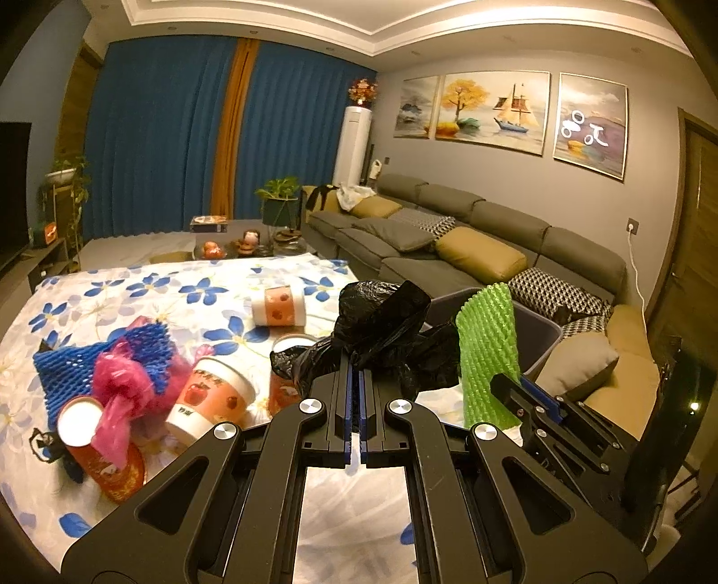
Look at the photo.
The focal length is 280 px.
- distant one of the spot at [369, 487], the spot at [389, 162]: the spot at [389, 162]
- depth diff the spot at [299, 222] - the crumpled black plastic bag at [386, 333]: 299.6 centimeters
- the spot at [183, 144] distance to camera: 228.8 centimeters
